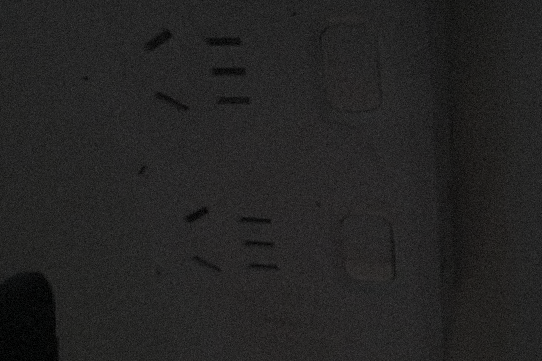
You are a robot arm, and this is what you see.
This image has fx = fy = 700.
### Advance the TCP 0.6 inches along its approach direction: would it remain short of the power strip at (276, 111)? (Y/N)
Y.

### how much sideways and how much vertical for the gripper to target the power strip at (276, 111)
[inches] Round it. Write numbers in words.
Zero inches left / one inch up.

